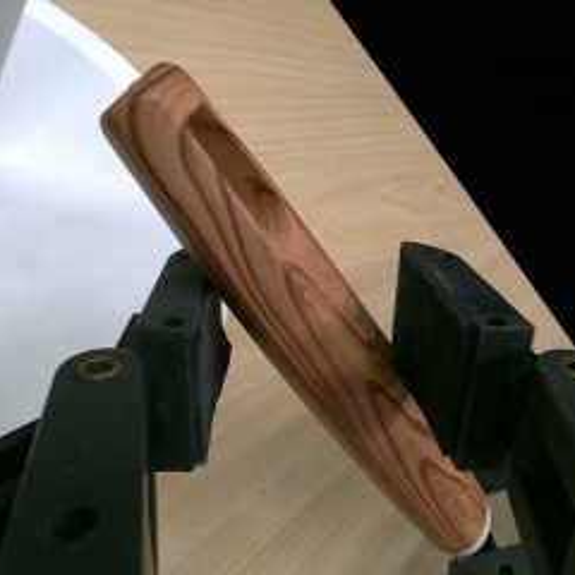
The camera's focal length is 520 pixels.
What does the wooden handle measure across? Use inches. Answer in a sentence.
The width across the wooden handle works out to 0.8 in.

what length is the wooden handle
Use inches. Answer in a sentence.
At its longest, the wooden handle measures roughly 4.1 in.

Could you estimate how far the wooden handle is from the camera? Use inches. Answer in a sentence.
Along the camera's viewing axis, the wooden handle is 3.4 in out.

